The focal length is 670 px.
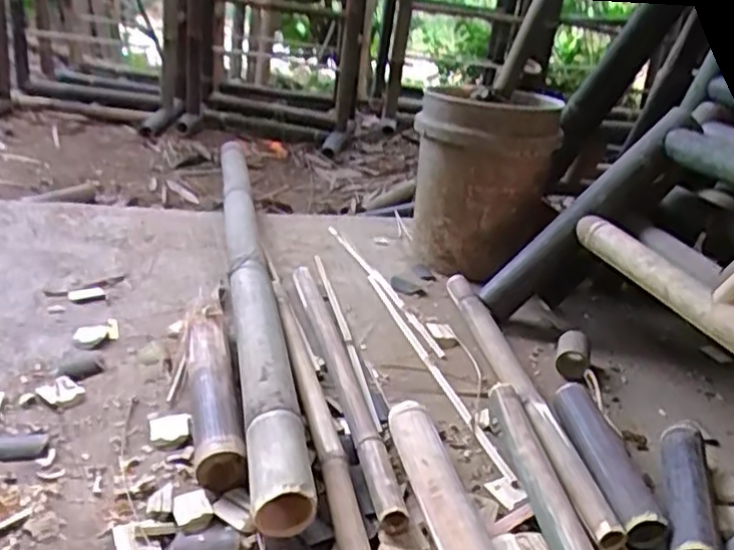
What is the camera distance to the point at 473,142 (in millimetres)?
1277

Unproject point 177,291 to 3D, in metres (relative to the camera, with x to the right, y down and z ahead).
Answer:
(-0.346, 0.030, 1.236)

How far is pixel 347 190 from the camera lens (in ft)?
7.811

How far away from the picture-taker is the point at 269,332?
967mm

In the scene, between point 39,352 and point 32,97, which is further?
point 32,97

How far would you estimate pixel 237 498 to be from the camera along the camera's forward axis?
0.778 meters

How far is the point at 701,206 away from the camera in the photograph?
4.273 feet

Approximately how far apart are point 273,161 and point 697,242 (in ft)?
4.907

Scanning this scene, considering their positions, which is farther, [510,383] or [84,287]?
[84,287]

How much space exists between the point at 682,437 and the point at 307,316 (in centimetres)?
59.5

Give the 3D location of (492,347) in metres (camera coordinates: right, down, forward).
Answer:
(0.208, 0.120, 1.118)

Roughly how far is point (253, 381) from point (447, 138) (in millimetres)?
643

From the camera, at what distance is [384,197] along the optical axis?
239.2 cm

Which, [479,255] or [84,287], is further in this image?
[479,255]

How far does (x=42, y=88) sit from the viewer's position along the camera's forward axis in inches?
100.29

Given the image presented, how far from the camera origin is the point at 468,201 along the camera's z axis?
133.2cm

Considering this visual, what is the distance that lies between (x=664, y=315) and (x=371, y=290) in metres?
0.579

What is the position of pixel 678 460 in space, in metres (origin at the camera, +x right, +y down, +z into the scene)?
(0.395, 0.235, 0.856)

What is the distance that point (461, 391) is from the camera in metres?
1.034

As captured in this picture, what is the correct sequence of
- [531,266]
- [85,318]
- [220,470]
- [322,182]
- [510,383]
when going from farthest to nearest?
[322,182] > [531,266] > [85,318] > [510,383] > [220,470]

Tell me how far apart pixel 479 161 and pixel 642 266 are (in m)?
0.383

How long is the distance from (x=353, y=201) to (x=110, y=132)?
3.235 ft

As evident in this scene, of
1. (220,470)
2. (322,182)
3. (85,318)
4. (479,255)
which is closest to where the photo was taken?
(220,470)
